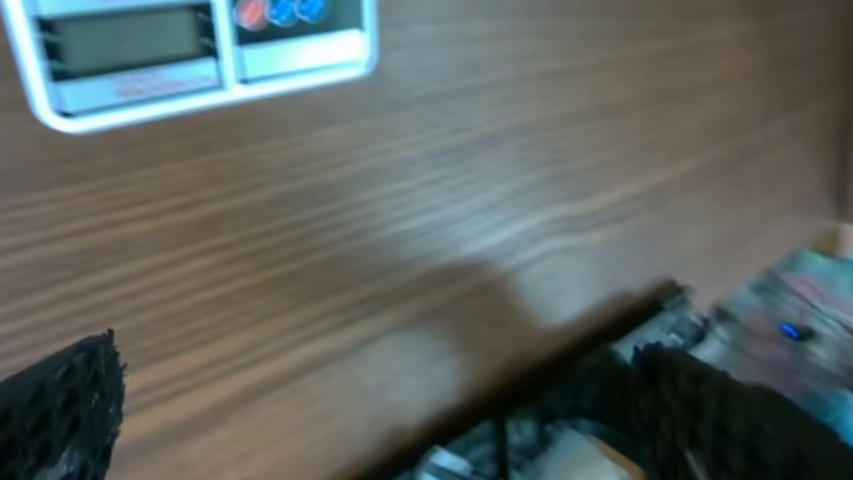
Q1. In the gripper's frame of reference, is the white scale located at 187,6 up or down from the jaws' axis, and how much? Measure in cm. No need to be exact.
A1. 3 up

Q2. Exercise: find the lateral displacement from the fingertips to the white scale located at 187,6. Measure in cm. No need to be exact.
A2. 8 to the left

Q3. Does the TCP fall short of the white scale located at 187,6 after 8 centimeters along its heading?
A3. yes

